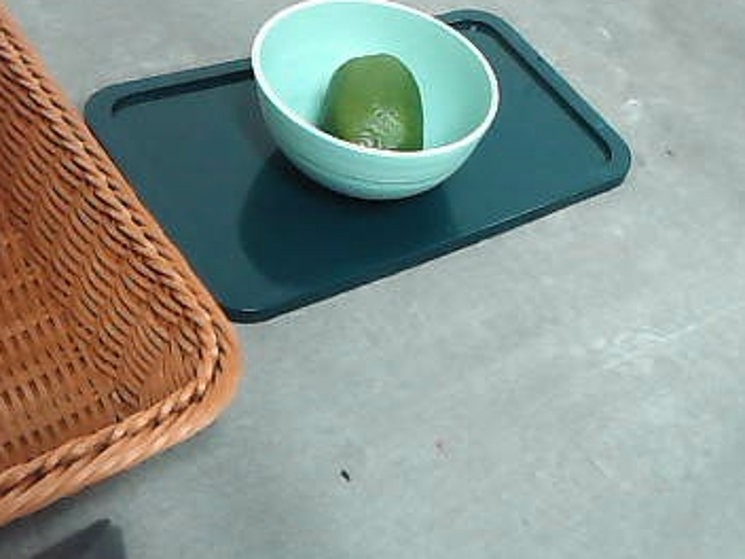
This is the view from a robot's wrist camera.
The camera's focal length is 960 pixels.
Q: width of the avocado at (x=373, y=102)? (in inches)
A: 1.9 in
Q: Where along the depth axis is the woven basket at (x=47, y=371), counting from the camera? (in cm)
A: 38.1 cm
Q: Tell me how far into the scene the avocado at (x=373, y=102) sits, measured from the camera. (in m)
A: 0.470 m
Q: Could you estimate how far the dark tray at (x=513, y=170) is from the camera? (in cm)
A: 53.3 cm
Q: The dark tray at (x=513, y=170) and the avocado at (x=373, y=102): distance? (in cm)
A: 9.8 cm
